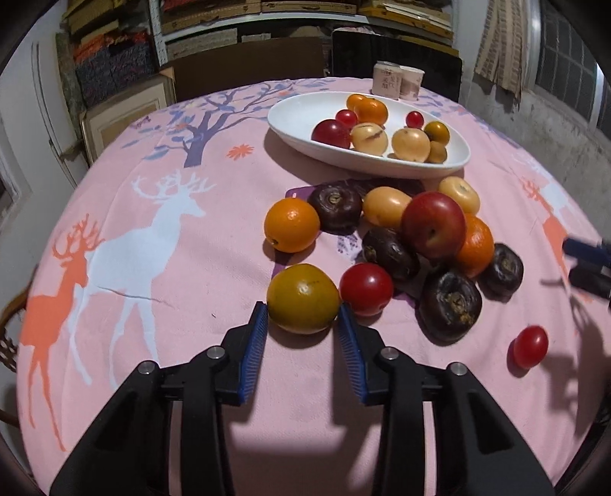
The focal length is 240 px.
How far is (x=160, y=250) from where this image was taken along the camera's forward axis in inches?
6.30

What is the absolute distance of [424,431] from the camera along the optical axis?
4.2 cm

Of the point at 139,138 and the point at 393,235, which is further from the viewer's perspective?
the point at 139,138

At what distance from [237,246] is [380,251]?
0.321 ft

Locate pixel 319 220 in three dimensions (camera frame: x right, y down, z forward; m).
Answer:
(0.012, -0.021, 0.157)

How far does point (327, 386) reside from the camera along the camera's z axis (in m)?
0.107

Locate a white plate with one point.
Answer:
(455, 162)

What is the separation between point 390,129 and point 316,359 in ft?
1.019

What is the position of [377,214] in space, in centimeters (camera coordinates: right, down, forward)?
(5.1, -2.5, 15.2)

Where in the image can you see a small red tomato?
[530,346]

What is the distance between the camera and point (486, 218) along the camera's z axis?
0.181 m

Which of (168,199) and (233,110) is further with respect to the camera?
(233,110)

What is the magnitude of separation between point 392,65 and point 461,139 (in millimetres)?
284

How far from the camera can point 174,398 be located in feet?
0.201

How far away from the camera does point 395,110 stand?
0.312 meters

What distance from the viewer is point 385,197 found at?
0.494 feet

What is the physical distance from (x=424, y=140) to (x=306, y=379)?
0.765ft

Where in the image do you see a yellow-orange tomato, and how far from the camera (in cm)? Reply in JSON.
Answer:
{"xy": [302, 298], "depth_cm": 10.5}

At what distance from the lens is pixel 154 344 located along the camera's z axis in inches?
4.50

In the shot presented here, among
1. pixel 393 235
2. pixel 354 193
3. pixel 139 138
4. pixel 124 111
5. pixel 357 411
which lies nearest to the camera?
pixel 357 411
